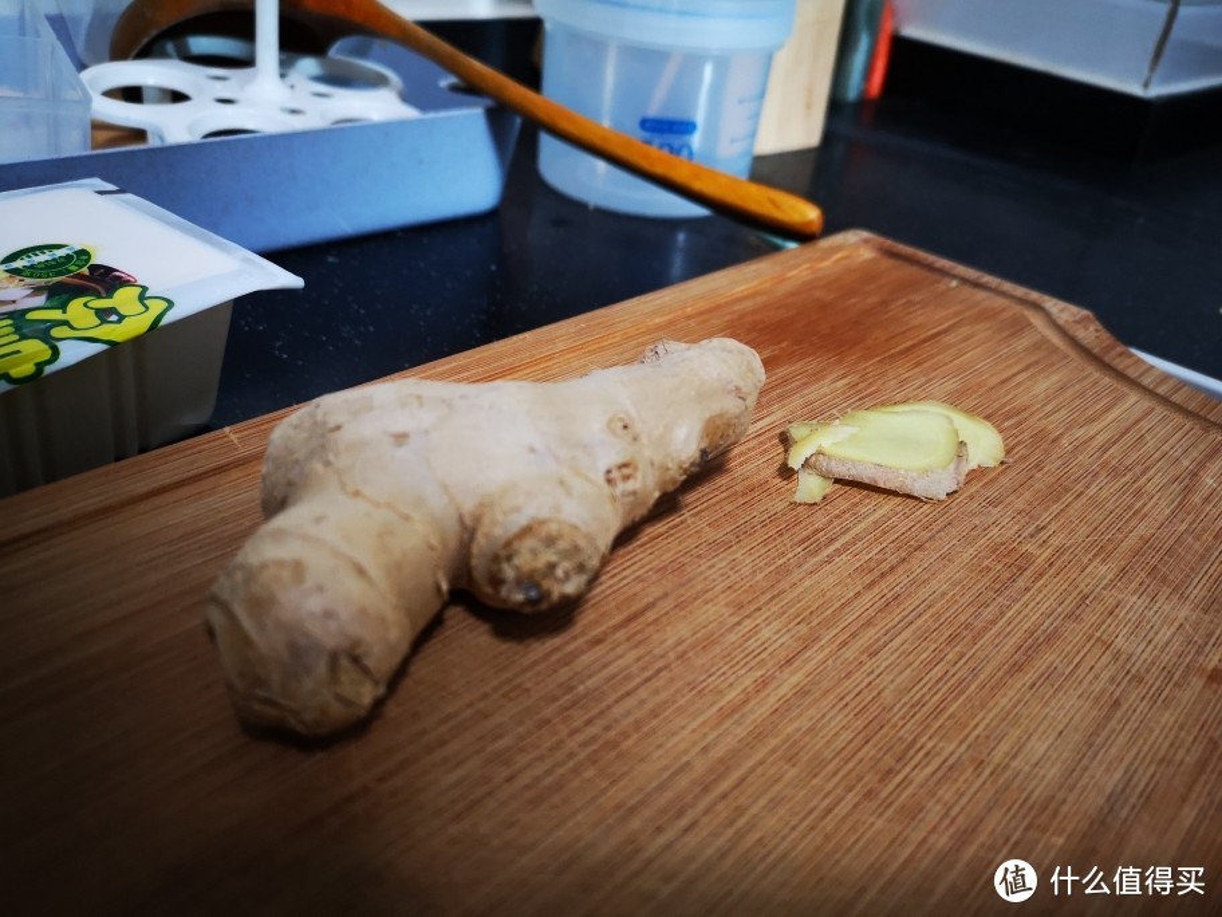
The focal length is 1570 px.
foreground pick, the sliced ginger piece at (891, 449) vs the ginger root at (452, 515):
the ginger root
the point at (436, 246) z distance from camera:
17 inches
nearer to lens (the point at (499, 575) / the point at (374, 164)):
the point at (499, 575)
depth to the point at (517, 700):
11 inches
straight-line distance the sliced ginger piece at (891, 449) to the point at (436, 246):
6 inches
